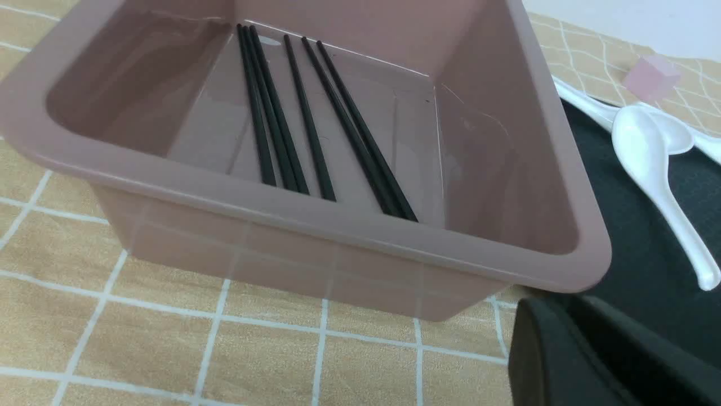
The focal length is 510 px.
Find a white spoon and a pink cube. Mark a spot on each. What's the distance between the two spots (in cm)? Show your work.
White spoon: at (639, 145), depth ≈ 40.2 cm
Pink cube: at (651, 79), depth ≈ 52.1 cm
Offset in the image plane ≈ 11.2 cm
Depth offset = 52.1 - 40.2 = 11.9 cm
Straight-line distance = sqrt(offset in the image plane^2 + depth offset^2) = sqrt(11.2^2 + 11.9^2) = 16.3 cm
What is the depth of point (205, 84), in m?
0.34
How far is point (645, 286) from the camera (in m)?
0.33
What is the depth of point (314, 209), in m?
0.17
